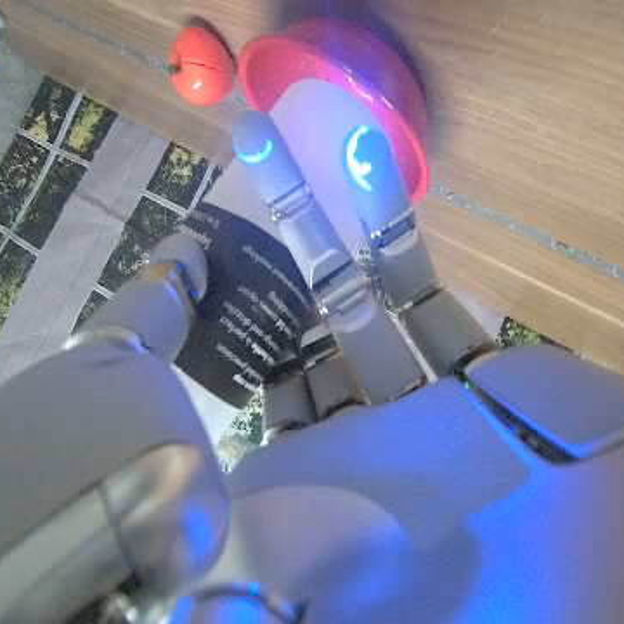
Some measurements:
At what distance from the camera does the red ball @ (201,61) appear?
34.1cm
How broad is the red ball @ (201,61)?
5.7cm
